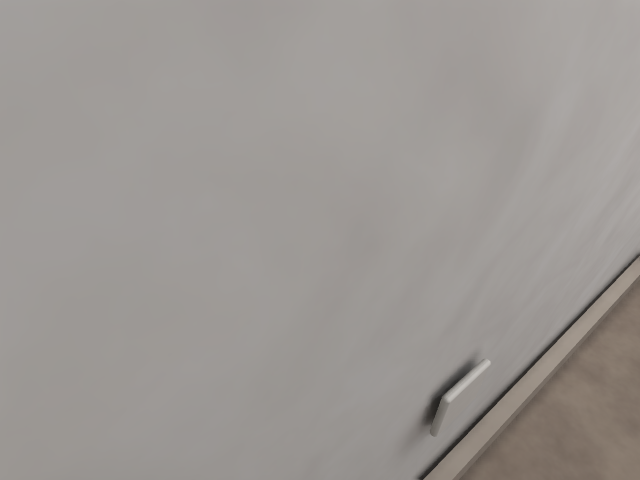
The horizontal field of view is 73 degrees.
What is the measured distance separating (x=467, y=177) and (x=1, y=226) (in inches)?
19.68

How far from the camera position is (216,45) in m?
0.259

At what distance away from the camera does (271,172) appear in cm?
33.8

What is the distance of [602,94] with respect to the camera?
74.1 cm

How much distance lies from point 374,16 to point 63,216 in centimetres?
25.9

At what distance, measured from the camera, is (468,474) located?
60.85 inches

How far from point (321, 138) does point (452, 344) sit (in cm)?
69.2

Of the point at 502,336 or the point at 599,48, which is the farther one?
the point at 502,336

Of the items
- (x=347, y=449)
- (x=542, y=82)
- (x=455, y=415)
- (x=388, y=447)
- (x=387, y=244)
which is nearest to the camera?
(x=387, y=244)

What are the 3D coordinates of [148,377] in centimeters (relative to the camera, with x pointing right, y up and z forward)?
(-14.5, -11.6, 36.4)

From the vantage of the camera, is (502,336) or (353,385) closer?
(353,385)

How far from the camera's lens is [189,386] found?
0.406 m

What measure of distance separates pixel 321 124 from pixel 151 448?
344 millimetres

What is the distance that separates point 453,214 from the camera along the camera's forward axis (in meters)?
0.593

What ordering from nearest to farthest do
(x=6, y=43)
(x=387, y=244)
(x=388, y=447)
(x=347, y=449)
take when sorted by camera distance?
1. (x=6, y=43)
2. (x=387, y=244)
3. (x=347, y=449)
4. (x=388, y=447)

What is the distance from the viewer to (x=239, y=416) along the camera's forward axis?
49.2 centimetres

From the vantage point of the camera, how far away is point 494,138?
0.559 metres

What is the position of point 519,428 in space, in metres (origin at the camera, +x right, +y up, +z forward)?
(0.783, -0.740, 1.687)

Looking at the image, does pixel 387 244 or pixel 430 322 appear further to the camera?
pixel 430 322

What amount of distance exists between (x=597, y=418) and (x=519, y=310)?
96.1cm

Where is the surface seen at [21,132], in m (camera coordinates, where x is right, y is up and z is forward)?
(-0.150, 0.054, 0.216)

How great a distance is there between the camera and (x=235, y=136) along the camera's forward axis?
0.300m

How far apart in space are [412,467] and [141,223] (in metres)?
1.283
